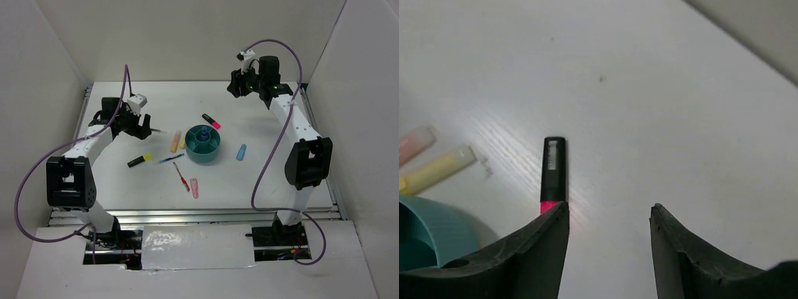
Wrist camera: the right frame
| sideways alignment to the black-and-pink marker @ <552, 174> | 6.9 centimeters left |
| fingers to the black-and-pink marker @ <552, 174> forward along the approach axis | 12.7 centimeters |
